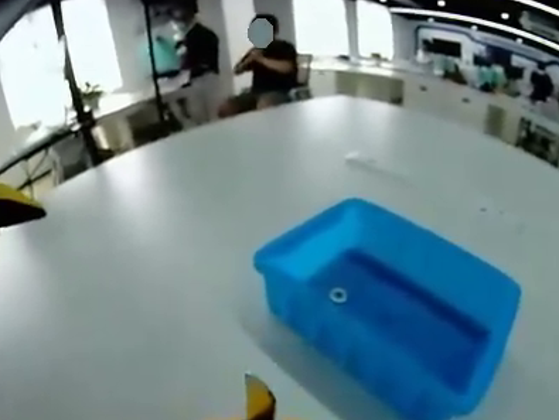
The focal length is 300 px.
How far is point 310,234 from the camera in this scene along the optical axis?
0.789 ft

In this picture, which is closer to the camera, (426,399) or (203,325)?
(426,399)

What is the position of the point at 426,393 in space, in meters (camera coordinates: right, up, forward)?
(0.081, -0.092, 0.123)

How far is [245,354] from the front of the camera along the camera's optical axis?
0.192 meters

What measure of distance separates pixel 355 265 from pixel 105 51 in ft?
13.364

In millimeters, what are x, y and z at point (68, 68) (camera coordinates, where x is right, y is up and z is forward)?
(-593, 461, 655)

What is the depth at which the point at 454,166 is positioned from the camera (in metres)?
0.495

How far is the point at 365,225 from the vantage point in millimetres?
265

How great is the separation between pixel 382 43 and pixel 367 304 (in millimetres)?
5889

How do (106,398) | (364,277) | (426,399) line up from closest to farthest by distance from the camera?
1. (426,399)
2. (106,398)
3. (364,277)

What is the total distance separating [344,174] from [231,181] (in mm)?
168

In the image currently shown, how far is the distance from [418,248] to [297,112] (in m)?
0.689

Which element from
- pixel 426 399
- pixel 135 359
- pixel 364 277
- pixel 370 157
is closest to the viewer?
pixel 426 399

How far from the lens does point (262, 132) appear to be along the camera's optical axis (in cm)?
66.6

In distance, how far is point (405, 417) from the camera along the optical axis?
5.58 inches

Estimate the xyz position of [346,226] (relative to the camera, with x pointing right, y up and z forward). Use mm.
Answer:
(61, -14, 272)

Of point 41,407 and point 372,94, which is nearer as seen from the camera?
point 41,407

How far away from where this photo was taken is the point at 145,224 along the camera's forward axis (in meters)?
0.356

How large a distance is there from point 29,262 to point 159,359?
293 mm

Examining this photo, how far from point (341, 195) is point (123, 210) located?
308mm

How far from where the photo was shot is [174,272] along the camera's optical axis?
0.895 feet

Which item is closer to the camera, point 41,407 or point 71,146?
point 41,407

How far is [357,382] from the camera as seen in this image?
0.553 feet
